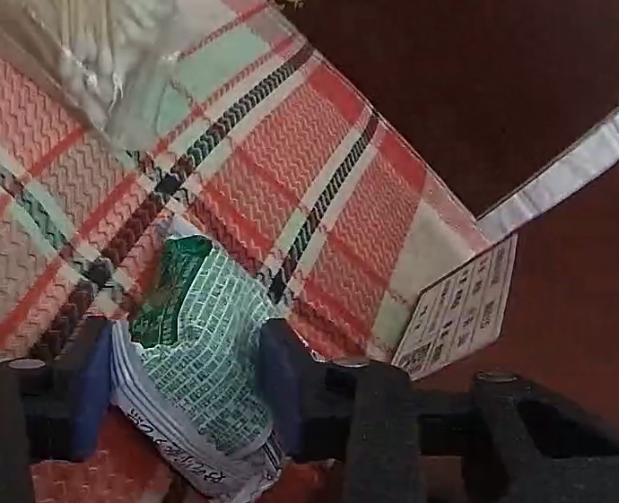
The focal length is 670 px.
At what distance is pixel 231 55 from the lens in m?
0.292

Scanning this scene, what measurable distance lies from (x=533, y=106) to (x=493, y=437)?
0.340 metres

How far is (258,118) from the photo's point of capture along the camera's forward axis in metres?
0.282

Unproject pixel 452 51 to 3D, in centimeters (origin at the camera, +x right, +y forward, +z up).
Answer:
(8.7, 37.6, 11.5)

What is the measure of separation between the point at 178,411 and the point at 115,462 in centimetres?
2.1

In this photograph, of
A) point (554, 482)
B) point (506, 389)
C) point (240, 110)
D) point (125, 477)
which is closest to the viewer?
point (554, 482)

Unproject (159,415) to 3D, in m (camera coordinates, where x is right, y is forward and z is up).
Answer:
(-0.030, 0.135, -0.035)

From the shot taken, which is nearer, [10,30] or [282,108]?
[10,30]

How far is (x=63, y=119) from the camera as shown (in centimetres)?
20.0

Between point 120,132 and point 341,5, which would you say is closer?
point 120,132

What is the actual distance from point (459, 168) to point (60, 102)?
0.897 feet

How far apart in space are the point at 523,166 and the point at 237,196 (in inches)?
8.99

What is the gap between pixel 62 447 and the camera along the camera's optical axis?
90 mm

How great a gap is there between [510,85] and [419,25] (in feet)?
0.215

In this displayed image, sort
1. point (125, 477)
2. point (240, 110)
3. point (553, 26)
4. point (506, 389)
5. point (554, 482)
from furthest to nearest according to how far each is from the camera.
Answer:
1. point (553, 26)
2. point (240, 110)
3. point (125, 477)
4. point (506, 389)
5. point (554, 482)

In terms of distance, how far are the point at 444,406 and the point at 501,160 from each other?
33.2 centimetres

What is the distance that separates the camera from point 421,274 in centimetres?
31.1

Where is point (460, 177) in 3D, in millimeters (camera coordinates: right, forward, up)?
(97, 414, 45)

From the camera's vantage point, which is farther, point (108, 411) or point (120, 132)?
point (120, 132)

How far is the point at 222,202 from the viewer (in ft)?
0.781

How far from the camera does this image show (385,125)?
1.222 feet

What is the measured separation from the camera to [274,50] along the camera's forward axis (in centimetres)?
32.5

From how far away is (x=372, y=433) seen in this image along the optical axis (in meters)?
0.082
